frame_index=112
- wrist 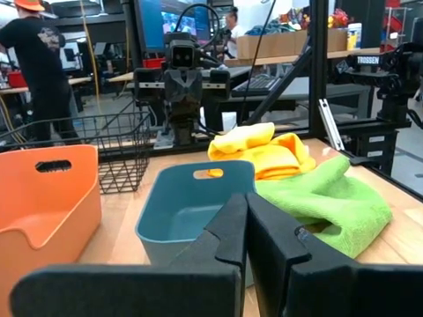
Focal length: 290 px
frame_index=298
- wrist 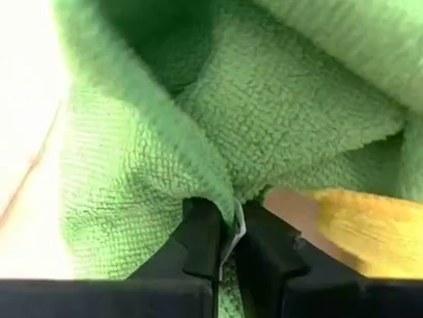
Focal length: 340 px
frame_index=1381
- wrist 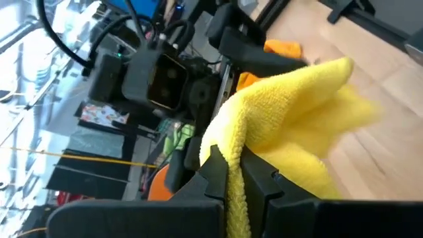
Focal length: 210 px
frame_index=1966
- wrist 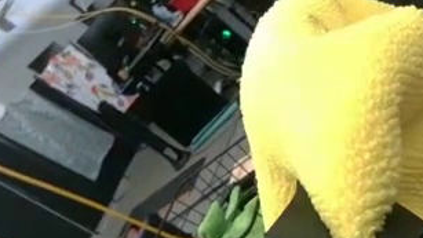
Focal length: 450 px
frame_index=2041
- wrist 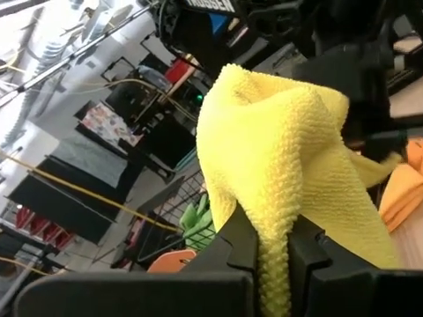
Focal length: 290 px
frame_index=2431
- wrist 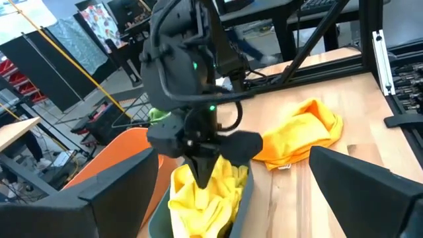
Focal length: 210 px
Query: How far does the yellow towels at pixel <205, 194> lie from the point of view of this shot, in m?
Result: 0.356 meters
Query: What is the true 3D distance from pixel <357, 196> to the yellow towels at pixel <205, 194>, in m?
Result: 0.303 meters
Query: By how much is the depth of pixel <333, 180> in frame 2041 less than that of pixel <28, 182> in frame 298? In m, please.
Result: 0.081 meters
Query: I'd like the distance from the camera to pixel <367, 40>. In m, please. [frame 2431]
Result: 0.527 meters
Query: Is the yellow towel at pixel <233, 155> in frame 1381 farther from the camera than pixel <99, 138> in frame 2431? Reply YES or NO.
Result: NO
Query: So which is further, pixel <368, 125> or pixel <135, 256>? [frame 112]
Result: pixel <368, 125>
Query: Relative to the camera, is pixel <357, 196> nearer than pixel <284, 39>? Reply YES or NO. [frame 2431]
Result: YES
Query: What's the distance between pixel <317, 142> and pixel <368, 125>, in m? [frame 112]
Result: 0.185 meters
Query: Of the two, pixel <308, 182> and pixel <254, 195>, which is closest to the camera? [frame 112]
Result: pixel <254, 195>
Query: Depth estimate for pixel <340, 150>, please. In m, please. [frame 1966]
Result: 0.083 meters
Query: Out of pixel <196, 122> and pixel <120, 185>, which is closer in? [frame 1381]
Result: pixel <196, 122>
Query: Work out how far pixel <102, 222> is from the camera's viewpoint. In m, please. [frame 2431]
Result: 0.064 meters
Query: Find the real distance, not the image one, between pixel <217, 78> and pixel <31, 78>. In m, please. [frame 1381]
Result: 5.298 meters
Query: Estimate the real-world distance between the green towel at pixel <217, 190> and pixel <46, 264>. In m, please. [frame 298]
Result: 0.137 meters
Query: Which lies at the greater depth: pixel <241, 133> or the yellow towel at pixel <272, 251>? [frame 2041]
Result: pixel <241, 133>
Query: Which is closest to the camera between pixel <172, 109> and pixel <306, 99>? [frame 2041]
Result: pixel <306, 99>
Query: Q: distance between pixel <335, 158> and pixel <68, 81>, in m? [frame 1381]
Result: 5.426 meters
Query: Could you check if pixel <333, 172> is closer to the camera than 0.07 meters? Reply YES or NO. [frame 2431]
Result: NO
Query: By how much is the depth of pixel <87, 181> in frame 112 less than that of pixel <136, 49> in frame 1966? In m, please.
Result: 4.323 meters
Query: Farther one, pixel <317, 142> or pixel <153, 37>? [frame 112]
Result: pixel <153, 37>
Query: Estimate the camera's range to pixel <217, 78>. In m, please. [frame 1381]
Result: 0.211 meters
